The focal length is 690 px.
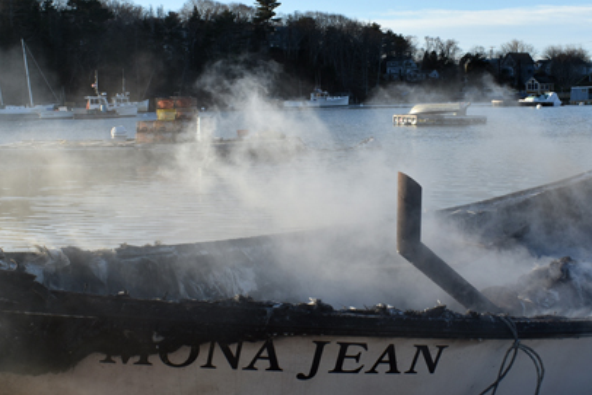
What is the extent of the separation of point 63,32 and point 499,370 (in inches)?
3022

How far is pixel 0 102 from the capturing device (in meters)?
70.1

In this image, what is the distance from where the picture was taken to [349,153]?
95.3 feet

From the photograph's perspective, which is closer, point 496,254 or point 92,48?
point 496,254

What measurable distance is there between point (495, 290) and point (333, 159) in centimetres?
2168

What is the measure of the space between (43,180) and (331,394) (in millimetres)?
18553

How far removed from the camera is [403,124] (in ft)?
178

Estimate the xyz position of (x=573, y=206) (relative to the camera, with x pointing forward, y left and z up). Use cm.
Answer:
(874, -357, -11)

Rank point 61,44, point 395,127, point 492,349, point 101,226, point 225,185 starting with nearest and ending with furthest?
point 492,349 < point 101,226 < point 225,185 < point 395,127 < point 61,44

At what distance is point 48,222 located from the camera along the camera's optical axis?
13.2 meters

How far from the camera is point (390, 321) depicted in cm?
315

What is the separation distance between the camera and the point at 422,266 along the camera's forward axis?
3.82 metres

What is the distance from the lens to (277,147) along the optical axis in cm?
2990

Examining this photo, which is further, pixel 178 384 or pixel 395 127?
pixel 395 127

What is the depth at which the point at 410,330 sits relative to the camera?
320 cm

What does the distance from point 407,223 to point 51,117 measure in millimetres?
64927

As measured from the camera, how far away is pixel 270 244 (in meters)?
5.25

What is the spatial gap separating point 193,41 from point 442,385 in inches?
2861

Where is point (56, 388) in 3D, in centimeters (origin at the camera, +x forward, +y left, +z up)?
(304, 102, -81)

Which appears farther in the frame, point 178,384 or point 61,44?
point 61,44

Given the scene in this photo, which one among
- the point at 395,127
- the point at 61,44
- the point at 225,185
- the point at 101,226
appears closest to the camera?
the point at 101,226

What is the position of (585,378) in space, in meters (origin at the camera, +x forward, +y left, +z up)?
(3.99, -1.69, -1.05)

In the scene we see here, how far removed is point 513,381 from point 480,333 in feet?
1.73
